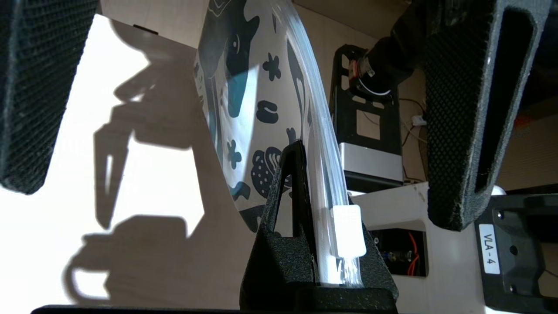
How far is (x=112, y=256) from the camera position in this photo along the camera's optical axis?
0.679ft

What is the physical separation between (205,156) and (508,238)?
0.270 meters

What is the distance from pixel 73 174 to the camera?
210 mm

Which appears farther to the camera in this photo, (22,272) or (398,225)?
(398,225)

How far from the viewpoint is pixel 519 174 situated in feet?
3.932

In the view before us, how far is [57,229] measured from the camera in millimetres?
198

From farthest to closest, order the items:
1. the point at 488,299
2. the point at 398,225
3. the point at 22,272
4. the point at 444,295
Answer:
the point at 398,225 → the point at 444,295 → the point at 488,299 → the point at 22,272

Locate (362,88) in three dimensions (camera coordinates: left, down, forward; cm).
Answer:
(-16.2, -13.7, 53.5)

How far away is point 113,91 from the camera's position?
237mm

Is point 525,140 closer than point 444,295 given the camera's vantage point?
No

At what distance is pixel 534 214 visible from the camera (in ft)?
0.797

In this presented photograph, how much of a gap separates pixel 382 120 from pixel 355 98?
69 mm

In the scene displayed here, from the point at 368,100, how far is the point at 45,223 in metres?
0.518

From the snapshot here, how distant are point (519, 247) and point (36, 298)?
1.195 feet

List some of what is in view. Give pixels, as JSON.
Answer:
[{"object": "zip slider", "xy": [347, 230]}]

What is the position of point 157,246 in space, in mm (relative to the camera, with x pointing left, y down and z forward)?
(93, 67, 220)

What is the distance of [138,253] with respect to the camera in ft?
0.702

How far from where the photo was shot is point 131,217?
0.717 feet
